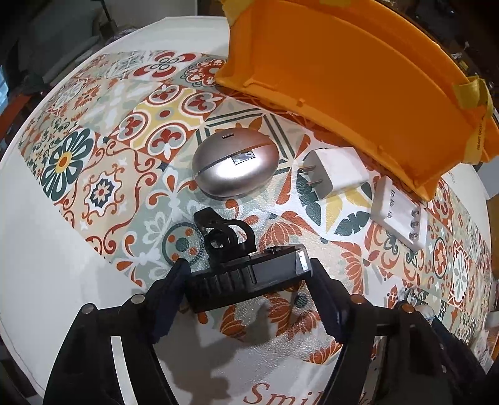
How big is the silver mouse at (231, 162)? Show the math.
True size: about 6.0 cm
Edges: (193, 171), (278, 151)
Size in pixels = sqrt((278 - 193)^2 + (171 - 151)^2) = 87 px
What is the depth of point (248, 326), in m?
0.112
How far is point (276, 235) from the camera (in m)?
0.135
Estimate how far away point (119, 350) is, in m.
0.093
